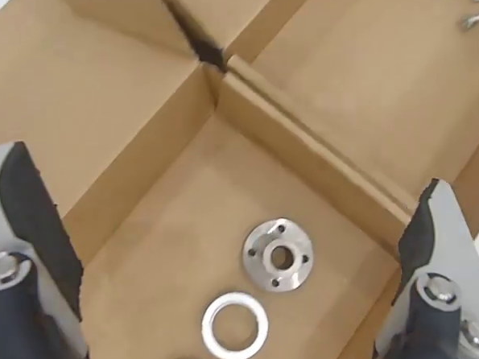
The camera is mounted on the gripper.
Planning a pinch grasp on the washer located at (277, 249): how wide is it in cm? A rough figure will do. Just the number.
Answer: 6
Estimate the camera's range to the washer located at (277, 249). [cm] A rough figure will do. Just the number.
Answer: 30
